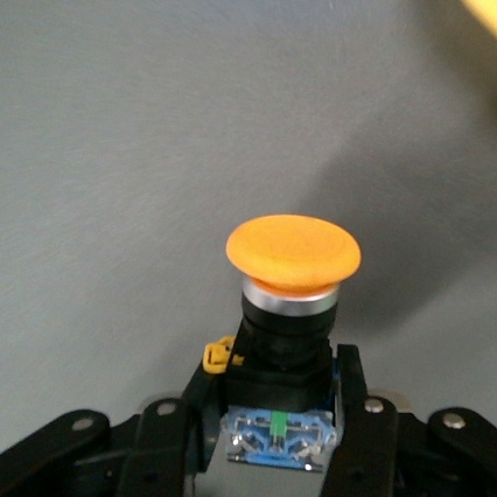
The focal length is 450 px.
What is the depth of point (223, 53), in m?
0.167
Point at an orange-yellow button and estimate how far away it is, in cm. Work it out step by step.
Position in the image: (294, 254)
Opposite edges: (228, 254), (359, 254)
Apparent span = 359 - 228 = 131 px
Physical span ~ 3.7 cm
Distance = focal length * physical span / apparent span = 450 * 3.7 / 131 = 12.7 cm
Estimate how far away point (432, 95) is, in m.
0.168
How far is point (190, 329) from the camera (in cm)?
20.7
